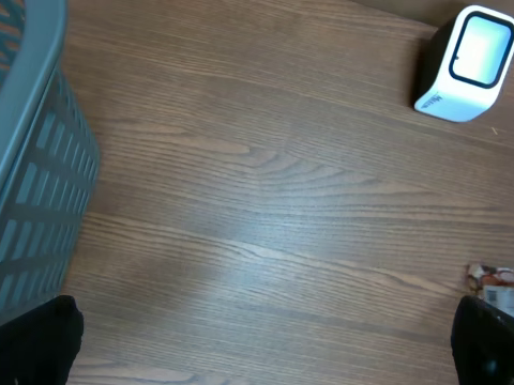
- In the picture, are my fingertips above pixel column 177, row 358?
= yes
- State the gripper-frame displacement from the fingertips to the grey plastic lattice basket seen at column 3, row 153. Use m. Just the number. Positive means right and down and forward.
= [-0.114, -0.019, 0.081]
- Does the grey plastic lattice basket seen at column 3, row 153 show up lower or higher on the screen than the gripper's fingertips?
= higher
